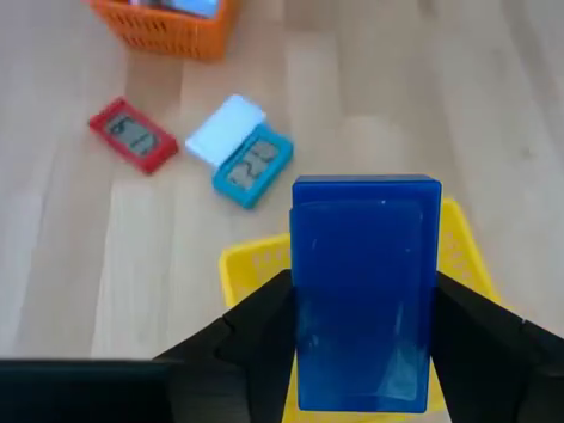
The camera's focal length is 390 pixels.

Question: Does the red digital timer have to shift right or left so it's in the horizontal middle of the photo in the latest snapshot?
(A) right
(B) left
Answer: (A)

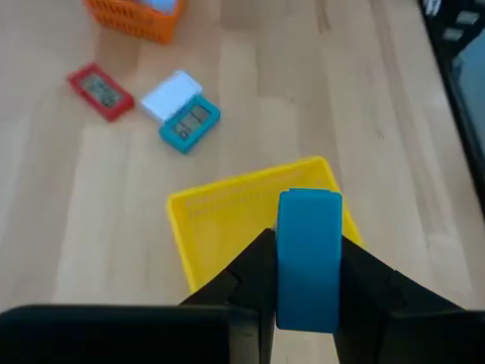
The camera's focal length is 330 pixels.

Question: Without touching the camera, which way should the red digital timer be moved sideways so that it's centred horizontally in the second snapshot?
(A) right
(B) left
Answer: (A)

